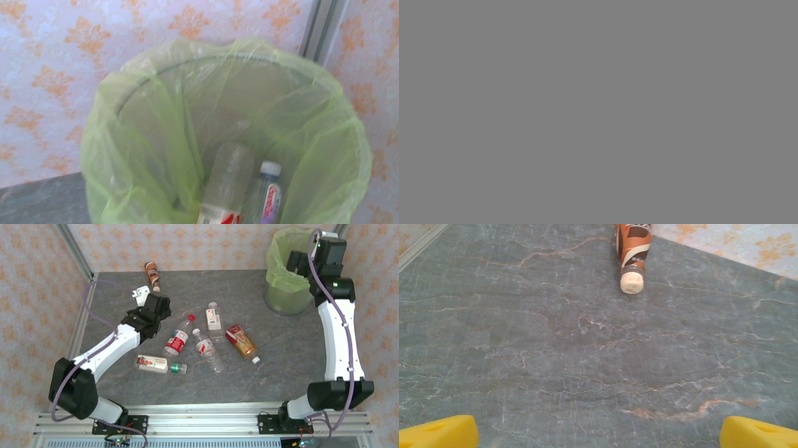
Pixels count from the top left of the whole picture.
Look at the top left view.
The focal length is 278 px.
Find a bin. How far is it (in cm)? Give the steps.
Pixel: (98, 190)
Edge pixels: (81, 164), (370, 164)
Size in the image = 370 - 81 = 289 px
Actual size: about 25.6 cm
Depth = focal length * actual size / size in the image = 278 * 25.6 / 289 = 24.6 cm
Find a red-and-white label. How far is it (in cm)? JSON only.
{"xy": [218, 222], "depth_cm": 41.8}
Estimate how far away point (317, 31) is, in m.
0.427
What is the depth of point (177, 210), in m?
0.482
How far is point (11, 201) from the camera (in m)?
0.533
